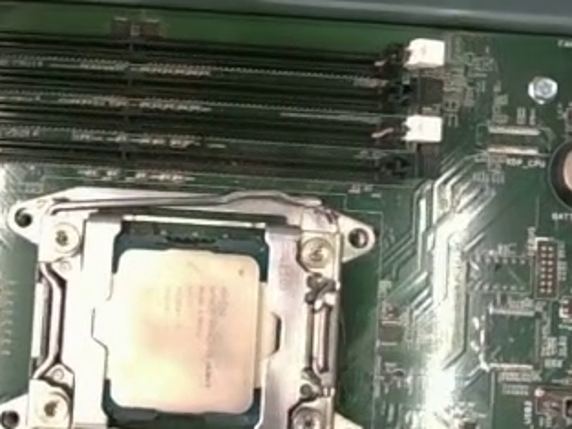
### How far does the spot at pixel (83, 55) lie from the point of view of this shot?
19.8 centimetres

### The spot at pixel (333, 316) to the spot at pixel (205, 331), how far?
3.5 centimetres

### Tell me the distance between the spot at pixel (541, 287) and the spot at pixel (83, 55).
14.6 centimetres

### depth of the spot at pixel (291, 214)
20.5 centimetres

